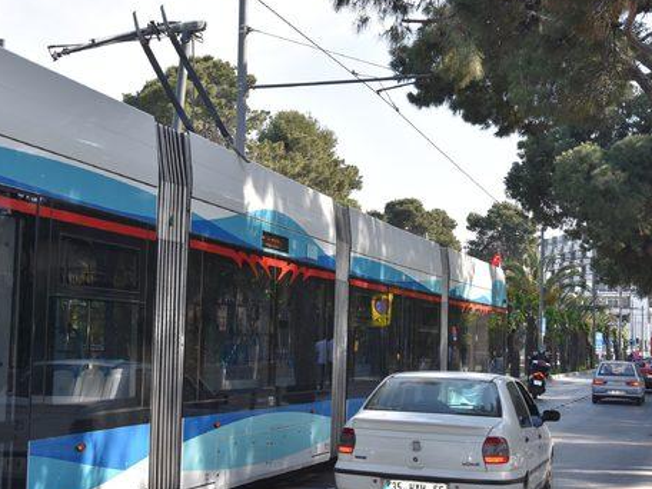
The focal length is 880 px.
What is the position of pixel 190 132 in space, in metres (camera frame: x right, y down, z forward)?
(-1.28, -1.06, 8.34)

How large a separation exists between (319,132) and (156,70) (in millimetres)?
39277

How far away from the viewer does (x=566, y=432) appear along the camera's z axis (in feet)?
64.9

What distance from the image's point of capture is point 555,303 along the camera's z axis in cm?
6181

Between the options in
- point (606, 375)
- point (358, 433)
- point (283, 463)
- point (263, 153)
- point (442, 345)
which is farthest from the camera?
point (263, 153)

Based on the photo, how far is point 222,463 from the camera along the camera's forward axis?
8.24 metres

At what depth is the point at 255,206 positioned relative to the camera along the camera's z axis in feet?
29.9

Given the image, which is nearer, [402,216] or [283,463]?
[283,463]

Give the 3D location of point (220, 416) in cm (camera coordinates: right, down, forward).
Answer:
(-98, 161, 821)

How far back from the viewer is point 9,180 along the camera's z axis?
18.2 feet

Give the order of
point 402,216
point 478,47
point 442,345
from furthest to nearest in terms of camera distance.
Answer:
1. point 402,216
2. point 442,345
3. point 478,47

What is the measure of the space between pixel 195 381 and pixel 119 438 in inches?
49.5

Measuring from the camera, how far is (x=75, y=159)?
6279mm

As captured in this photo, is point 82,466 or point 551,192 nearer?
point 82,466

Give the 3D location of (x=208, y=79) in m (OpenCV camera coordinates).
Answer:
(-5.82, -8.14, 43.49)

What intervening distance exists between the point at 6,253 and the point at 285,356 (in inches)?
182

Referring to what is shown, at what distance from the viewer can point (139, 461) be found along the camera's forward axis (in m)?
6.88

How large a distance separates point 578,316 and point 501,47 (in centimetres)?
5806

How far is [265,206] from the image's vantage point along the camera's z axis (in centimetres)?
935

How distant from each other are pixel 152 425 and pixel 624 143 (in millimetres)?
31749

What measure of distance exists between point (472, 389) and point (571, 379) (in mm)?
46356

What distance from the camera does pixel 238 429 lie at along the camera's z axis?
337 inches
